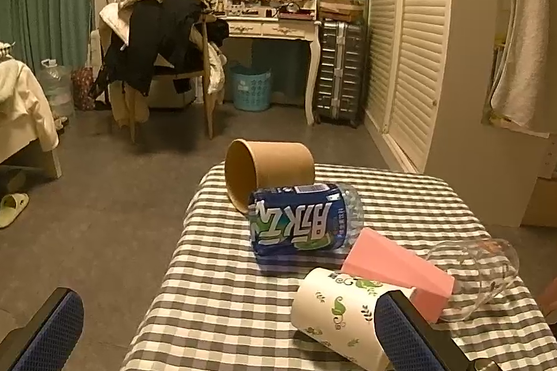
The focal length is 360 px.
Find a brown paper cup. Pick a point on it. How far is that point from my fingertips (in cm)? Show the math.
Where the fingertips would meet: pixel (227, 283), depth ~ 13.1 cm
Brown paper cup: pixel (262, 172), depth ~ 39.1 cm
Forward = object depth - fingertip depth = 39.1 - 13.1 = 26.0 cm
Right of the fingertips ~ 3.8 cm
Down from the fingertips ~ -5.6 cm
Total distance = sqrt(forward**2 + right**2 + down**2) = sqrt(26.0**2 + 3.8**2 + (-5.6)**2) = 26.9 cm
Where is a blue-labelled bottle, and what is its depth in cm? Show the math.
Position in the image: (316, 216)
Edges: (302, 186), (309, 250)
Size in pixels = sqrt((309 - 302)**2 + (250 - 186)**2) = 64 px
True size ~ 6.3 cm
Distance = focal length * true size / size in pixels = 360 * 6.3 / 64 = 35.4 cm
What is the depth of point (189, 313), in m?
0.29
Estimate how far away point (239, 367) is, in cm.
23.9
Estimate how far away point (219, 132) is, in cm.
216.8
